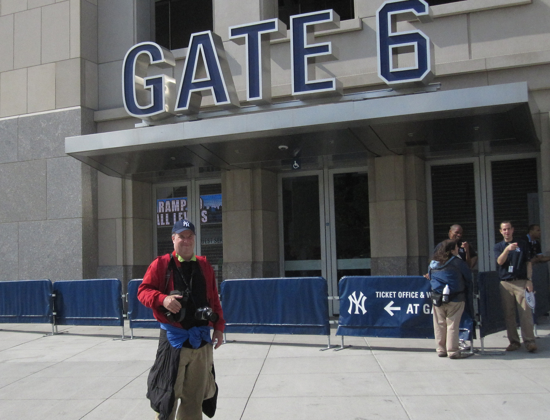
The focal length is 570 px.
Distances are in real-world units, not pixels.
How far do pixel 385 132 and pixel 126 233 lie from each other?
24.1 ft

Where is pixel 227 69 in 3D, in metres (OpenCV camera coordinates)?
(-0.96, -2.82, 11.43)

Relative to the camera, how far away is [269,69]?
1150 cm

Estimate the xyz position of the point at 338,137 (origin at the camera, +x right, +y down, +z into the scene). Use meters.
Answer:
(1.16, -1.33, 10.52)

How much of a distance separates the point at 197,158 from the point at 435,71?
5.20 metres

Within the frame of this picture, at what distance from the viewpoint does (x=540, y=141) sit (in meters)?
11.0

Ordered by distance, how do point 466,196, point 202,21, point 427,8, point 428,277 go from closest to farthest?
1. point 428,277
2. point 427,8
3. point 466,196
4. point 202,21

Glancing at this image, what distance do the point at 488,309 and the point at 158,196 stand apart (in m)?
9.36

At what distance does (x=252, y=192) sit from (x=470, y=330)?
21.1 ft

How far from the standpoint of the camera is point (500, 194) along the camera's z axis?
1213 cm

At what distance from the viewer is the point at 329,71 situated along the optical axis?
12.4 meters

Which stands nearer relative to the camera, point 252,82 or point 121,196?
point 252,82

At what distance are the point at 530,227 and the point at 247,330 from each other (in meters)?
5.45

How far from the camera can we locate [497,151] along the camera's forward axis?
39.1 feet

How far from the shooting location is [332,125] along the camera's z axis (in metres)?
9.73

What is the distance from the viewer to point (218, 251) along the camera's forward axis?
47.2 feet

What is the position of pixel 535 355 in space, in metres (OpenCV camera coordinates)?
(3.74, 2.09, 8.19)

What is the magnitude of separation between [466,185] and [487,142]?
1.62 meters

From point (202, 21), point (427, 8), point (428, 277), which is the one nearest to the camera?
point (428, 277)

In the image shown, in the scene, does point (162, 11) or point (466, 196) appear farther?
point (162, 11)

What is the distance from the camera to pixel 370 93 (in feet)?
35.4

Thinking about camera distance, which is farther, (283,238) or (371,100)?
(283,238)

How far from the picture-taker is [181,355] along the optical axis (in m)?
4.57
